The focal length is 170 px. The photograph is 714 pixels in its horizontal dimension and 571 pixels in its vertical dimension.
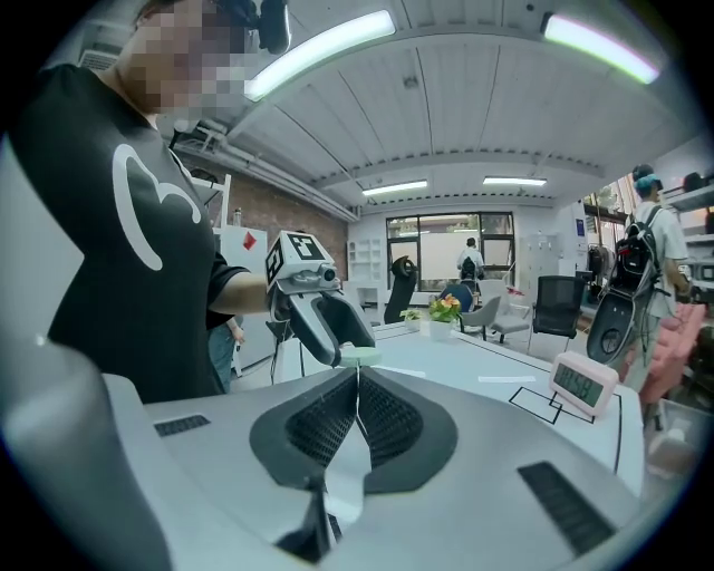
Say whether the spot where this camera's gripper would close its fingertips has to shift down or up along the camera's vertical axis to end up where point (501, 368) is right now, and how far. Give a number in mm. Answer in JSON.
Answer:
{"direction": "down", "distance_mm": 154}

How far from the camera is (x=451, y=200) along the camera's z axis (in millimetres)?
3491

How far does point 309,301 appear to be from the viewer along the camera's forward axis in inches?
8.21

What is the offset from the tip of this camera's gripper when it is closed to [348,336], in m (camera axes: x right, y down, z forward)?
(-0.005, 0.021, 0.125)

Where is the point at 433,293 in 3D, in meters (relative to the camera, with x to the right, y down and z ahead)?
(1.772, 0.230, 3.727)

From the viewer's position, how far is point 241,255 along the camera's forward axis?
1.48m

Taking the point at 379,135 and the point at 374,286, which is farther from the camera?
the point at 374,286

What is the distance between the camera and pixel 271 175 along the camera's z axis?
6.757 feet

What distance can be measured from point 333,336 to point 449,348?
44.3 centimetres

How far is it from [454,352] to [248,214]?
273.1 cm

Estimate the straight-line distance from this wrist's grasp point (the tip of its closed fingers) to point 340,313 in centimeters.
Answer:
14.0

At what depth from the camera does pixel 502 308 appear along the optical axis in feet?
5.64

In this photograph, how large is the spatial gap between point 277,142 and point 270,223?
3.999 feet

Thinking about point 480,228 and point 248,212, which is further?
point 480,228

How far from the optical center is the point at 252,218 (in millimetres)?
2132

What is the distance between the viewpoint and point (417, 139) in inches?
73.89

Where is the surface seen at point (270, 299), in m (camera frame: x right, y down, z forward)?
(-0.120, 0.021, 0.217)

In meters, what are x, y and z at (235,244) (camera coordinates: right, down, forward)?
(-1.184, -0.383, 1.416)

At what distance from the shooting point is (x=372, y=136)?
6.125 ft

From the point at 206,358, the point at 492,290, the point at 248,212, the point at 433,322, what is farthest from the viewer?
the point at 248,212

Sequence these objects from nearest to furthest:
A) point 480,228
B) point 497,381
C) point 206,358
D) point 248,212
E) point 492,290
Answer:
point 206,358
point 497,381
point 492,290
point 248,212
point 480,228

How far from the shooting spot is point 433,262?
152.30 inches

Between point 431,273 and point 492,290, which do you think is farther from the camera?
point 431,273

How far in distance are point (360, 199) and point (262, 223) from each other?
2.44 meters

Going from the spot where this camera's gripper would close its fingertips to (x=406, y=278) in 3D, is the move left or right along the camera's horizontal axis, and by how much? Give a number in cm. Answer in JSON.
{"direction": "right", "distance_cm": 36.7}

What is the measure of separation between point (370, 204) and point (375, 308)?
8.753 feet

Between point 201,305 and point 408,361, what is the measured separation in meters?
0.46
